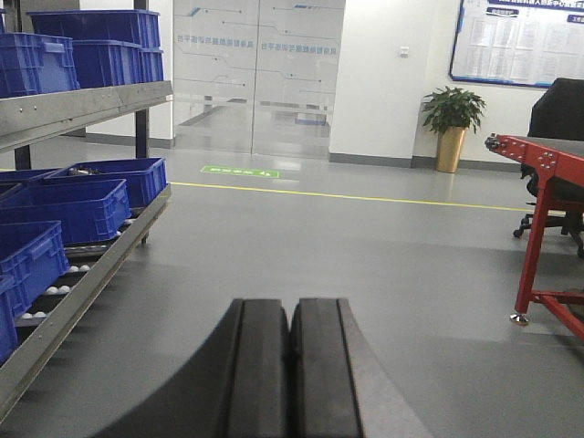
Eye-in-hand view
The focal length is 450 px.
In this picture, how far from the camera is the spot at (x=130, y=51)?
approx. 1665 mm

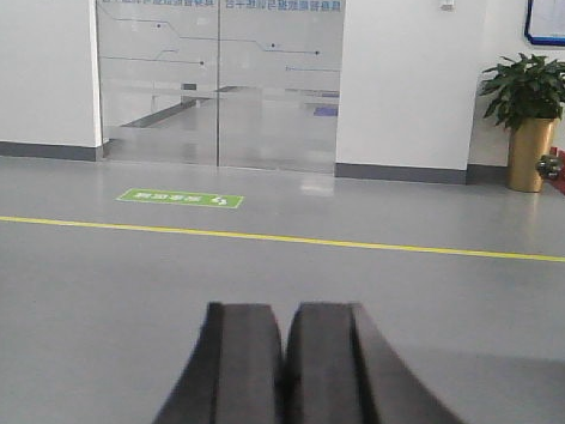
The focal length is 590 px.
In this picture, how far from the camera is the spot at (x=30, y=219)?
approx. 3120 mm

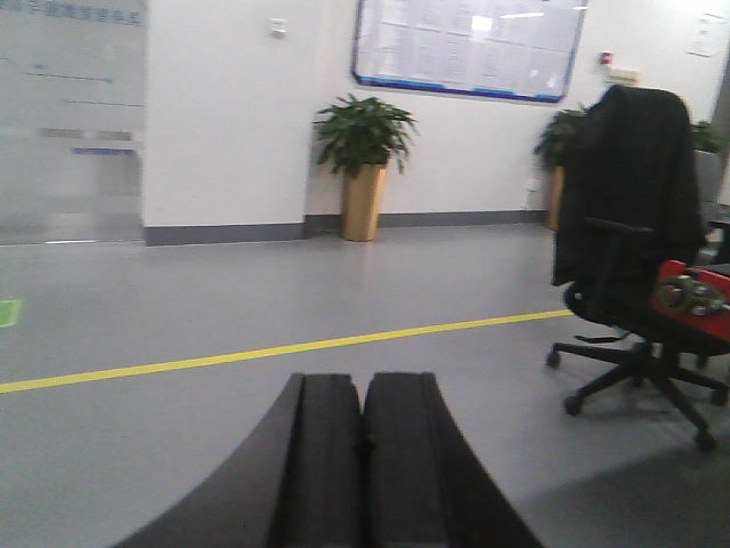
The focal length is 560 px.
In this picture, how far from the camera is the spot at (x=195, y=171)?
approx. 3133 mm

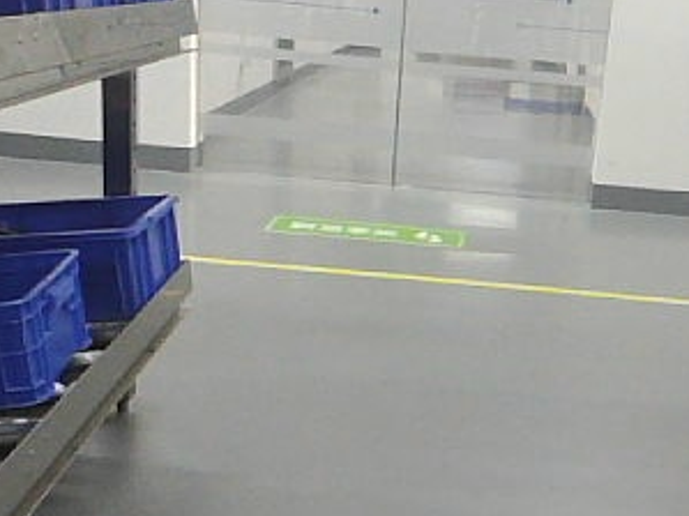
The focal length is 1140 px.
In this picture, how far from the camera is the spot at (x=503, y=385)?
approx. 2766 mm

